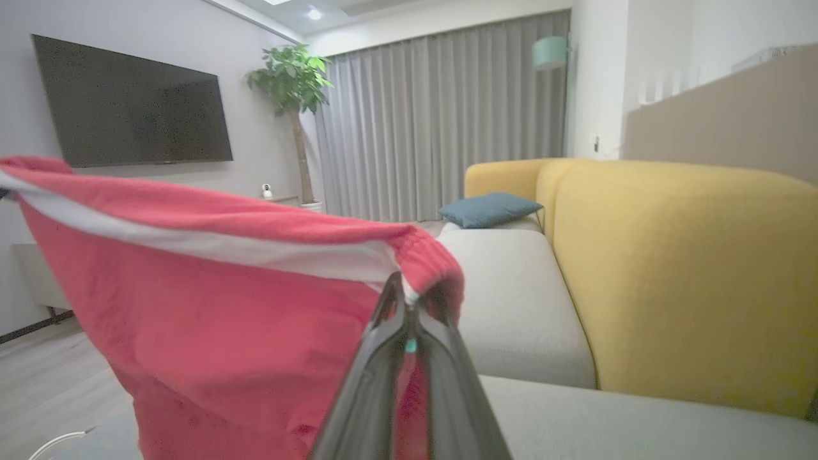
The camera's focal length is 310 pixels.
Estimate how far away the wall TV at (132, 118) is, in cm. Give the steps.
True size: about 73.5 cm
Endpoints: (130, 55), (135, 164)
Size in pixels = sqrt((135 - 130)^2 + (164 - 55)^2) = 109 px
Depth = focal length * true size / size in pixels = 310 * 73.5 / 109 = 209.0 cm
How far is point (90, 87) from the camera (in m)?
1.82
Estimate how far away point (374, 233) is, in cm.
9.8
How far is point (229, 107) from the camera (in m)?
2.86
